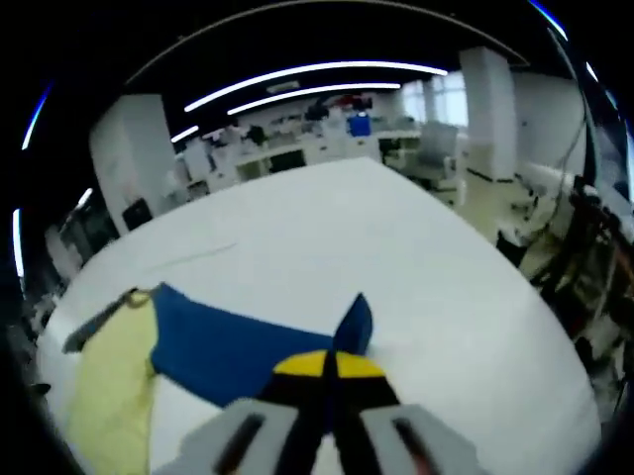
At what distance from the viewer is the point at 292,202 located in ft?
1.746

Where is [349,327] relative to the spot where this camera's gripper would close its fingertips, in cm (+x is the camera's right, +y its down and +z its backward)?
(0.4, -0.5, -0.9)

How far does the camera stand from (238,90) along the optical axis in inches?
153.07

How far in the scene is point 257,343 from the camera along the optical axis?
0.201 meters

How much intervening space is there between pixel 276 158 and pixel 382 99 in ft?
14.734

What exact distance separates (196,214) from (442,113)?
5.323 metres

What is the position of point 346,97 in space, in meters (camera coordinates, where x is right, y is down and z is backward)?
(0.570, -4.583, -4.771)

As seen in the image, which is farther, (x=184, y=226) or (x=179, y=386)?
(x=184, y=226)

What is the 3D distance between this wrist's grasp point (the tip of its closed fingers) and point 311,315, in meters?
0.105

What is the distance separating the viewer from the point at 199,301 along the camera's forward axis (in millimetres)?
274

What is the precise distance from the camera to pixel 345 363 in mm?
98

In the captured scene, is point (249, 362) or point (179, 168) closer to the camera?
point (249, 362)

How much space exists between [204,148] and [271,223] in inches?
88.75

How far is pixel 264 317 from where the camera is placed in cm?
23.4

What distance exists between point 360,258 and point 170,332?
296mm

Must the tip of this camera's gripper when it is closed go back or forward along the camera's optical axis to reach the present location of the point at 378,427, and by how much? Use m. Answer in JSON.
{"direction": "back", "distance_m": 0.081}

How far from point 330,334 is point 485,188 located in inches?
144.35

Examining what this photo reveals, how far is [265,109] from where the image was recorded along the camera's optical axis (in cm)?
460.0

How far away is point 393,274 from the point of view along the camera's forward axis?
25.6 centimetres

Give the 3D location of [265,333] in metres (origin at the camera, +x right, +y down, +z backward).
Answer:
(-0.067, 0.088, -0.212)

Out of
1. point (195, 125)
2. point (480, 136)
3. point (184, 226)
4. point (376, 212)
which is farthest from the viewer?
point (195, 125)

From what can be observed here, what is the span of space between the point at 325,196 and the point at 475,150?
333.2 cm

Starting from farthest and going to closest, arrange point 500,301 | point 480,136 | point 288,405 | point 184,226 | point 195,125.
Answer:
point 195,125, point 480,136, point 184,226, point 500,301, point 288,405

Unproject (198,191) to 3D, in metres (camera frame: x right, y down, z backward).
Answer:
(-1.746, -0.861, -2.355)

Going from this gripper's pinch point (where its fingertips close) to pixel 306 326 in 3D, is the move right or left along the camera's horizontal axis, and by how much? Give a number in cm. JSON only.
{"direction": "left", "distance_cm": 3.3}

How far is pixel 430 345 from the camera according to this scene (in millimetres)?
167

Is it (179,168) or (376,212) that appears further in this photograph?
(179,168)
